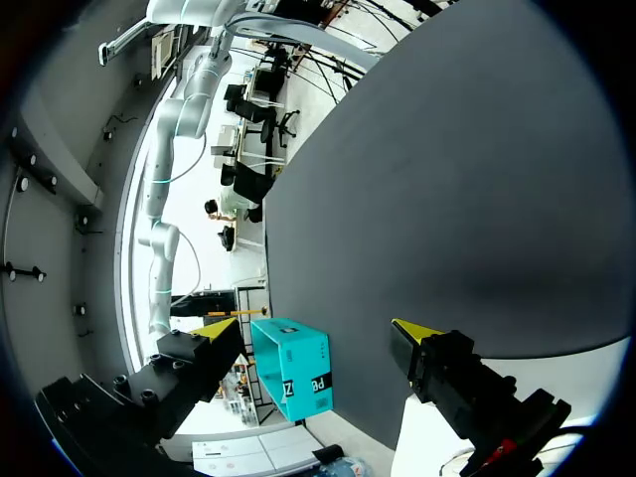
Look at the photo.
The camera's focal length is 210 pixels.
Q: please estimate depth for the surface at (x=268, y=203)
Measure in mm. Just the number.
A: 1172
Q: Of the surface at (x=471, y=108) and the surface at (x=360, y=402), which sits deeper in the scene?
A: surface at (x=360, y=402)
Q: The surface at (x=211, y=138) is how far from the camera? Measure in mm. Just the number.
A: 3341
